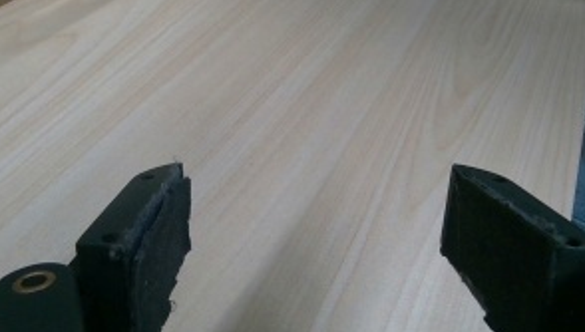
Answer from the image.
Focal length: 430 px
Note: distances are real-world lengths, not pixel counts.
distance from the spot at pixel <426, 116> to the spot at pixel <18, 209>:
182 mm.
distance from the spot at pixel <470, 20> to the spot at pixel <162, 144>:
210 mm.
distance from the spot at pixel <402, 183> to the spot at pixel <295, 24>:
104 mm.
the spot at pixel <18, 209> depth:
146 mm.
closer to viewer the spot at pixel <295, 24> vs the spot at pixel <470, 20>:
The spot at pixel <295, 24>.
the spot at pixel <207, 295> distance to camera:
147 mm.
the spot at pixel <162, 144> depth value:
173 mm.
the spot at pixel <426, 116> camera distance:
218 mm.
